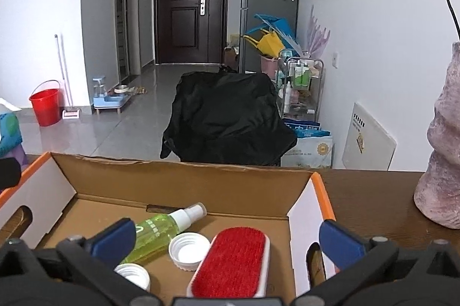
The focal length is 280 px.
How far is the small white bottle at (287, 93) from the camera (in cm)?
186.4
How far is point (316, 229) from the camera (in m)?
0.243
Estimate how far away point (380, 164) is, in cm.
99.0
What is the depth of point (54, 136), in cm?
215.2
